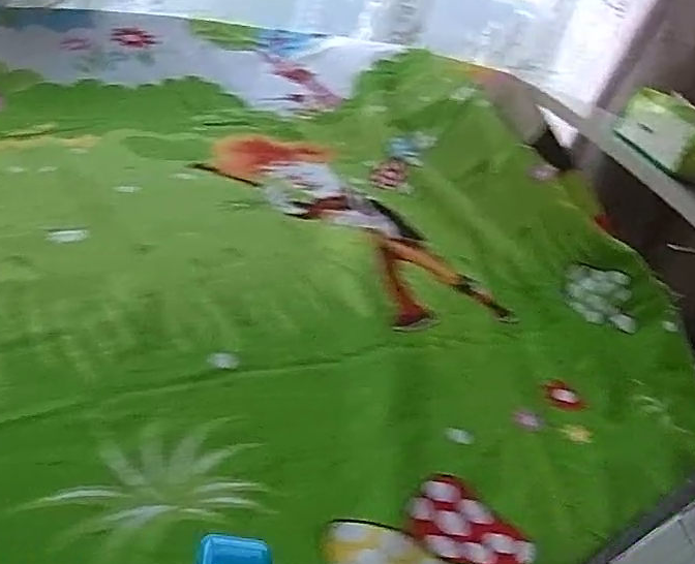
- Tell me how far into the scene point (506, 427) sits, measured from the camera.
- Depth: 330 mm.
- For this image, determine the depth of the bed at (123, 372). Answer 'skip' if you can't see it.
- About 262 mm.
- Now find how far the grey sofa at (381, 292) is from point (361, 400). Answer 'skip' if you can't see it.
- skip
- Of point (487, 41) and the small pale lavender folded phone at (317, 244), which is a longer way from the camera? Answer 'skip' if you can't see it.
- skip
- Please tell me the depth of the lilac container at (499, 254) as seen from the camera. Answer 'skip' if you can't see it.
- skip
